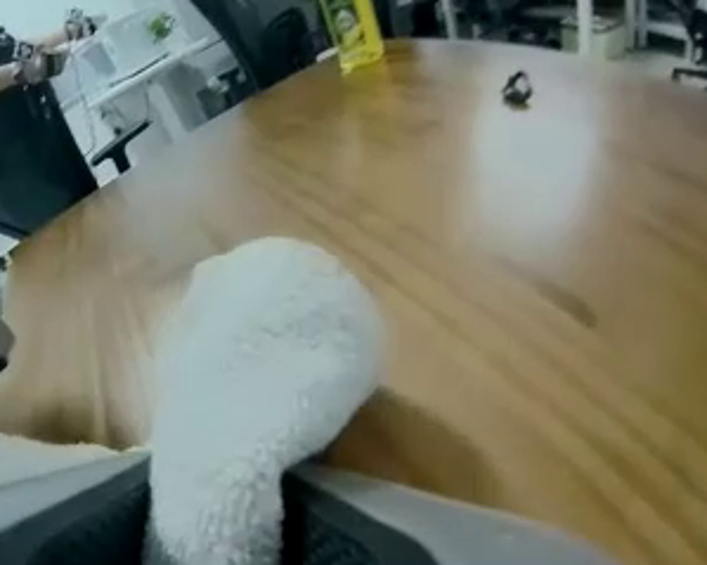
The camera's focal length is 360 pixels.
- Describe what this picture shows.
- A gripper holds a fluffy white cloth over a shiny wooden table, with a yellow container and a small dark object near the far edge and an office behind.
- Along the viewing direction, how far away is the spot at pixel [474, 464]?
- 0.121 m
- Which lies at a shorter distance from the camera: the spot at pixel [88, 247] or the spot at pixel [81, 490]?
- The spot at pixel [81, 490]
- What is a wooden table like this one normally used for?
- Working or putting things on
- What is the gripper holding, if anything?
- A fluffy white cloth
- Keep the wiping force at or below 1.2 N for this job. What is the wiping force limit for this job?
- 1.2 N
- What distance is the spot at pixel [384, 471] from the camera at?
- 0.122 m
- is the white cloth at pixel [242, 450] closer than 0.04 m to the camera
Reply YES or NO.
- NO
